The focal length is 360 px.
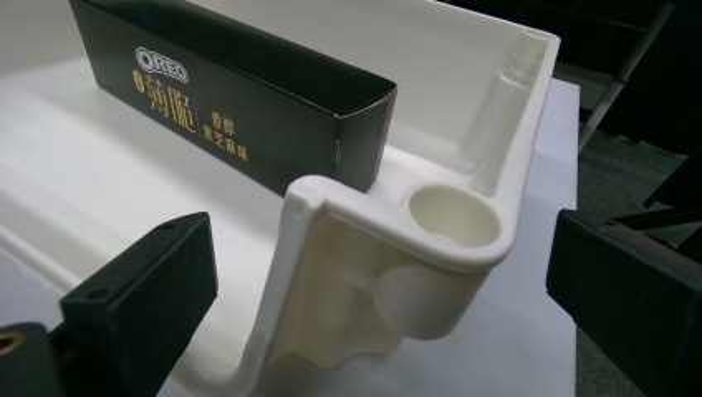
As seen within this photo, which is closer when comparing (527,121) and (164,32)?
(527,121)

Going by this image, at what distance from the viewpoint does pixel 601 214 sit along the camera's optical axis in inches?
58.16

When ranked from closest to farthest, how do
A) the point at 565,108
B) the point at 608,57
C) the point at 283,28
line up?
1. the point at 283,28
2. the point at 565,108
3. the point at 608,57

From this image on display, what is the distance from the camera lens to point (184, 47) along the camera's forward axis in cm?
16.3

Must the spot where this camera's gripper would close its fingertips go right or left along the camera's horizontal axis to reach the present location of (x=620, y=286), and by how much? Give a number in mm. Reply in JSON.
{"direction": "right", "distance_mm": 44}

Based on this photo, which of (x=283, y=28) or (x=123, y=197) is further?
(x=283, y=28)

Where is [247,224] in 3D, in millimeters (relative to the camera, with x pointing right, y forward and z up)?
(-46, 163, -12)

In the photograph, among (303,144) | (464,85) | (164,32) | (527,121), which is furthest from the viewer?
(464,85)

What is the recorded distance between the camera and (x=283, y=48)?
0.17m

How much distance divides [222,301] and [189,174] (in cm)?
7.8

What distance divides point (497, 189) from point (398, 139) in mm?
176

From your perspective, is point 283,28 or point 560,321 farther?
point 283,28

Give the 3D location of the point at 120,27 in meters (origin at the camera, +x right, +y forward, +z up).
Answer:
(-0.118, 0.183, 0.088)

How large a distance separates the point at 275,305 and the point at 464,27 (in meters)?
0.20

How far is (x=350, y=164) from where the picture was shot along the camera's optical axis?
0.16 m

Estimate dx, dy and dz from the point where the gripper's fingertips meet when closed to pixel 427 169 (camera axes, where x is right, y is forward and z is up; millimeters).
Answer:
(39, 108, 24)

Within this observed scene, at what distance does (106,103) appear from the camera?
8.65 inches

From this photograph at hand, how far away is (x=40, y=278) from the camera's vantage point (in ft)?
0.34

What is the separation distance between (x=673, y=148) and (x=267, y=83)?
262.5 cm

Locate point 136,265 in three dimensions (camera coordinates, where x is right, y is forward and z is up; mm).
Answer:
(-38, 64, -12)

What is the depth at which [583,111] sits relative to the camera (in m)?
1.72

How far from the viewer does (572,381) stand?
0.432 feet

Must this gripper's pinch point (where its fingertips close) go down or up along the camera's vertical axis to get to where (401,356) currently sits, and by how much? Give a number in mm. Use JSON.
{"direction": "down", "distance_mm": 50}

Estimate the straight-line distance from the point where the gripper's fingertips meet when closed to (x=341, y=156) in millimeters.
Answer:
43

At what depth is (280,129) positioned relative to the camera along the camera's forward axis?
153 mm

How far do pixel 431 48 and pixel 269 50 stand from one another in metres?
0.10

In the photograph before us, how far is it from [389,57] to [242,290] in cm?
17.2
